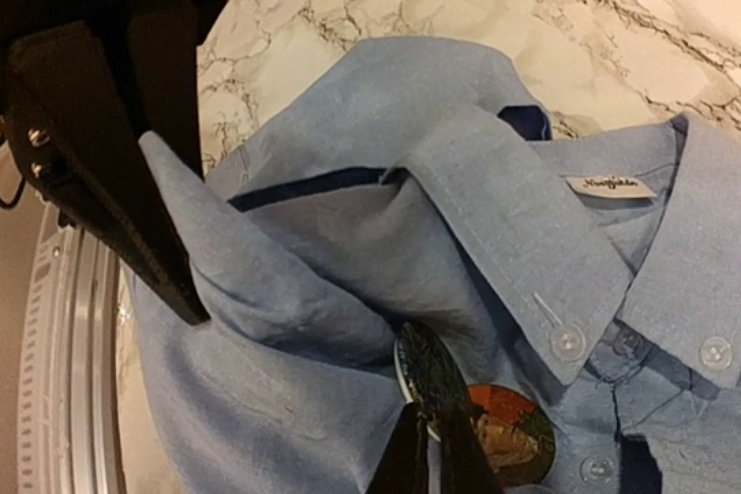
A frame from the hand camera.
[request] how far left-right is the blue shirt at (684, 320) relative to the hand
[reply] Around 3.2 inches right.
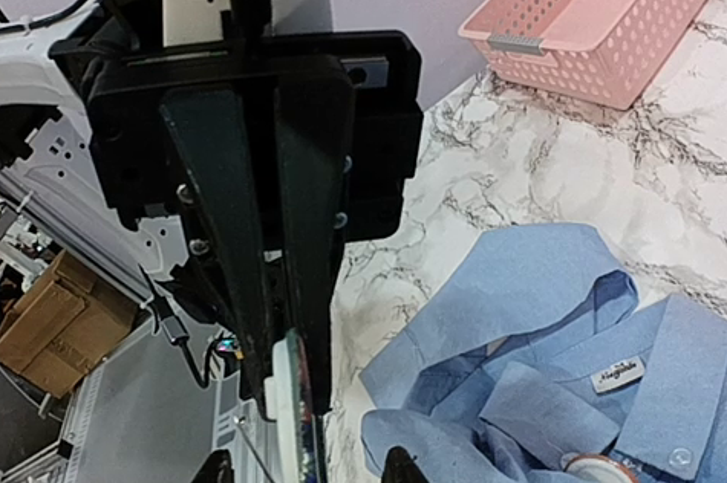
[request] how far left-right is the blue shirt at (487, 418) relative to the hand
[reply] Around 4.1 inches right.
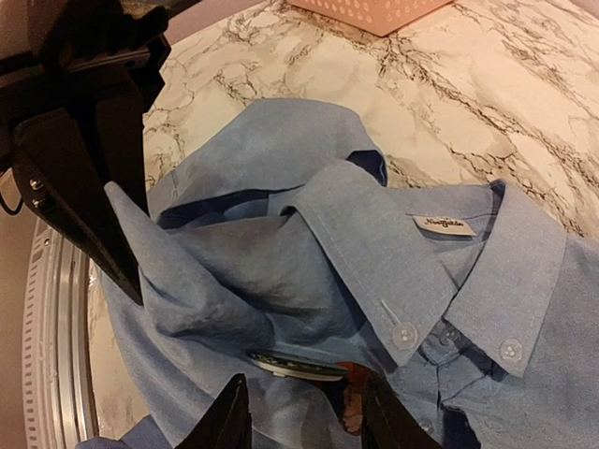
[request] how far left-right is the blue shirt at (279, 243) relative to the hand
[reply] Around 0.4 inches left.
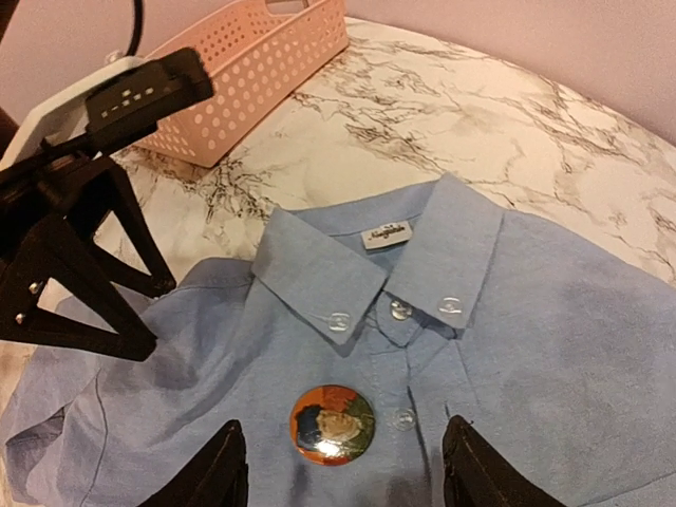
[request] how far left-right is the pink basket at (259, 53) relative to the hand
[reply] Around 3.1 inches left.
